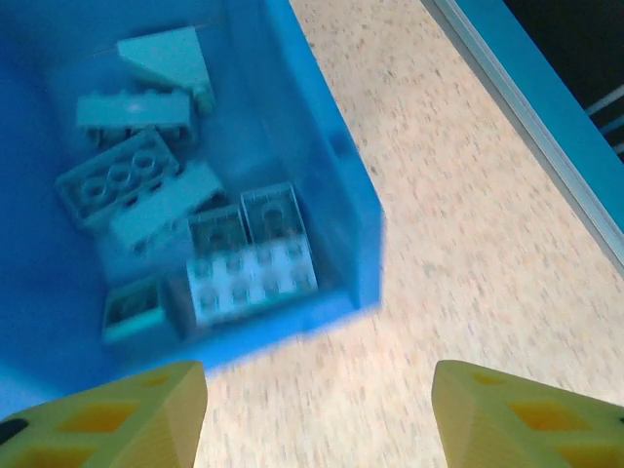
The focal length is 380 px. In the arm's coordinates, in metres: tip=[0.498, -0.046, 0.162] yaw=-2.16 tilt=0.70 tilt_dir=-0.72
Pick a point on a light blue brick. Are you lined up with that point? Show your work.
Light blue brick: at (235, 285)
Spot straight below the gripper: (292, 350)
Error right in the picture ≈ -0.031 m
Error up in the picture ≈ 0.034 m
Picture right, in the arm's axes = (cos(yaw), sin(yaw)) = (cos(-2.16), sin(-2.16)) = (-0.556, -0.831)
Picture up, in the arm's axes = (-sin(yaw), cos(yaw)) = (0.831, -0.556)
Move = error right · picture right + error up · picture up = -0.031 · (-0.556, -0.831) + 0.034 · (0.831, -0.556) = (0.045, 0.007) m
New position = tip + move = (0.498, -0.046) + (0.045, 0.007) = (0.543, -0.039) m
Distance to move = √(0.045² + 0.007²) = 0.046 m
Lined up (within 0.02 m)? 0.046 ≥ 0.02, so no
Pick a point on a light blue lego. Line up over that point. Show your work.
Light blue lego: at (104, 185)
Spot straight below the gripper: (292, 350)
Error right in the picture ≈ -0.110 m
Error up in the picture ≈ 0.093 m
Picture right, in the arm's axes = (cos(yaw), sin(yaw)) = (cos(-2.16), sin(-2.16)) = (-0.556, -0.831)
Picture up, in the arm's axes = (-sin(yaw), cos(yaw)) = (0.831, -0.556)
Move = error right · picture right + error up · picture up = -0.110 · (-0.556, -0.831) + 0.093 · (0.831, -0.556) = (0.138, 0.040) m
New position = tip + move = (0.498, -0.046) + (0.138, 0.040) = (0.636, -0.006) m
Distance to move = √(0.138² + 0.040²) = 0.144 m
Lined up before moving (within 0.02 m)? 0.144 ≥ 0.02, so no
